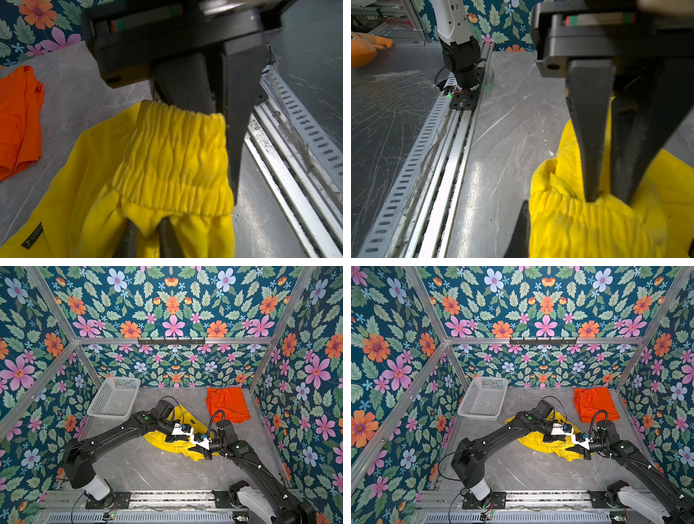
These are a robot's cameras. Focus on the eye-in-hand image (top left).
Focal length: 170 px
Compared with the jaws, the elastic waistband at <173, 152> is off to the right.
